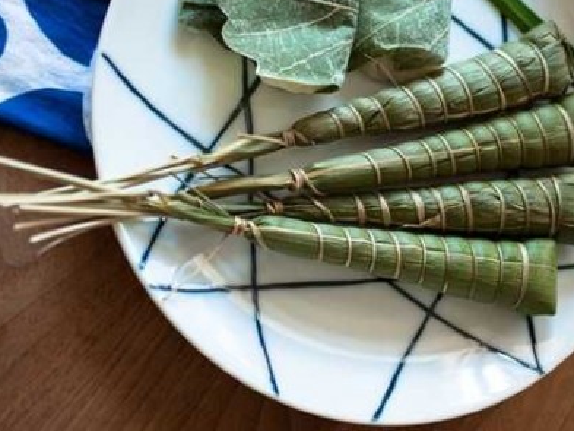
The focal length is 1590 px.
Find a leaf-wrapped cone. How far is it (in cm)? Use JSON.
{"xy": [425, 100], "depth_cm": 73.3}
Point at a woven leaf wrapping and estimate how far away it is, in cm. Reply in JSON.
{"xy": [449, 152], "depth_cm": 73.4}
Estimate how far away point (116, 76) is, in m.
0.727
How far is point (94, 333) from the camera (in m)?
0.743
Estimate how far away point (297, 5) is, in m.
0.725
